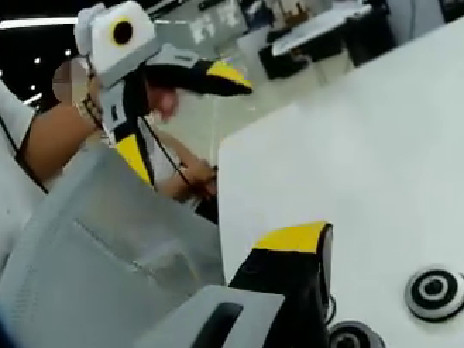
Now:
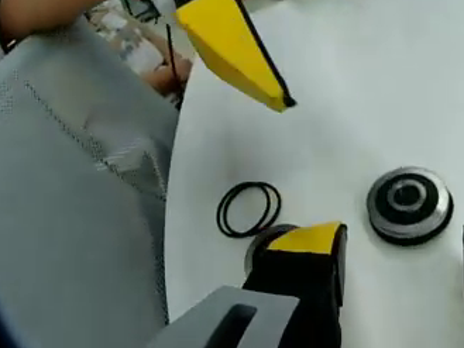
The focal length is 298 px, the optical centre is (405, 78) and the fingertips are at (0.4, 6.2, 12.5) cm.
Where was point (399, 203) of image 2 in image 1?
[429, 294]
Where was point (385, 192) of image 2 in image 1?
[417, 286]
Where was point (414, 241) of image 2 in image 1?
[442, 318]
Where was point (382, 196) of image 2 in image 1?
[416, 289]
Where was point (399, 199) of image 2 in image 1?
[429, 290]
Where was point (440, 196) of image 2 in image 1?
[459, 284]
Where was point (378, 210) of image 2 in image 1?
[413, 299]
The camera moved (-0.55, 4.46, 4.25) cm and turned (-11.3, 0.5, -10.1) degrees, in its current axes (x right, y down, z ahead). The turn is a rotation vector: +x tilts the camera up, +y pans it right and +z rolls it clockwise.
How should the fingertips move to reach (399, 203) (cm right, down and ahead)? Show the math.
Same point in image 1: (429, 294)
Lens distortion: too large to triangulate
Estimated depth ≈ 13.3 cm
Right of the camera ≈ -0.3 cm
Down from the camera ≈ 5.9 cm
Offset = (right, down, depth) − fingertips = (-0.3, 5.9, 13.3) − (0.4, 6.2, 12.5) = (-0.7, -0.3, 0.8) cm
If I closed now, would that point be between the fingertips? maybe
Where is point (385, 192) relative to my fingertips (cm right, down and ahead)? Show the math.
Same point in image 1: (417, 286)
Lens distortion: too large to triangulate
Estimated depth ≈ 14.1 cm
Right of the camera ≈ -1.0 cm
Down from the camera ≈ 5.7 cm
Offset = (right, down, depth) − fingertips = (-1.0, 5.7, 14.1) − (0.4, 6.2, 12.5) = (-1.4, -0.5, 1.6) cm
If I closed now, would that point be between the fingertips? no
